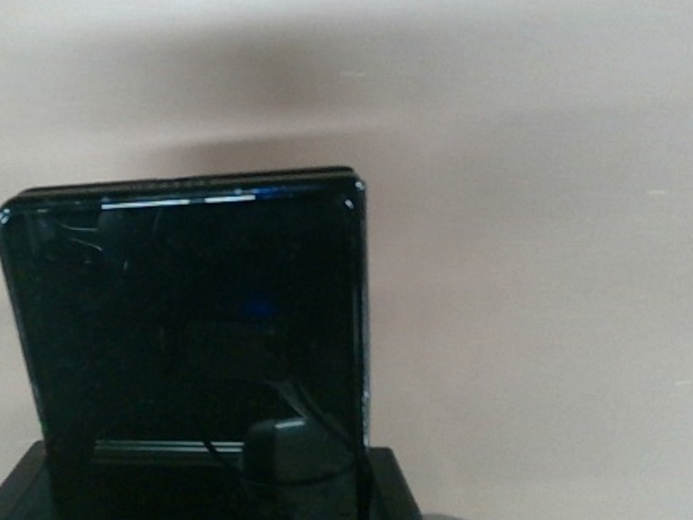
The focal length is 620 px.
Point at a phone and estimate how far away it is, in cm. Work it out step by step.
Position in the image: (189, 309)
Edges: (37, 401), (367, 394)
Apparent size = √((367 - 37)² + (401 - 394)²) = 330 px
Actual size ≈ 6.9 cm
Distance from the camera = focal length × actual size / apparent size = 620 × 6.9 / 330 = 13.0 cm
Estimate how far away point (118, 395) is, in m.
0.126
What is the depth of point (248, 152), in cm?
21.8
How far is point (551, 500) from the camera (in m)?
0.274
